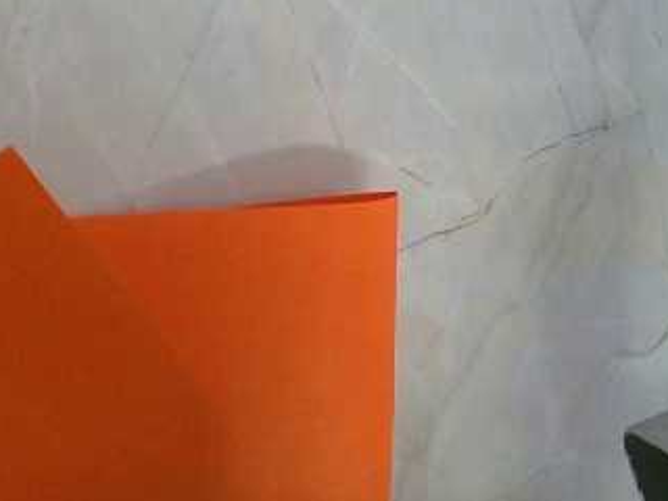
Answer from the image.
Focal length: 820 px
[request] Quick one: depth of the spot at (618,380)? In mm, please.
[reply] 171 mm
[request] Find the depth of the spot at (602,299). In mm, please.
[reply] 162 mm
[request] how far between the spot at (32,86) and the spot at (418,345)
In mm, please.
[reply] 69 mm
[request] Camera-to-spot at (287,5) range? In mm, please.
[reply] 99 mm
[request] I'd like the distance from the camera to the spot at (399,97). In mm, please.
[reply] 115 mm
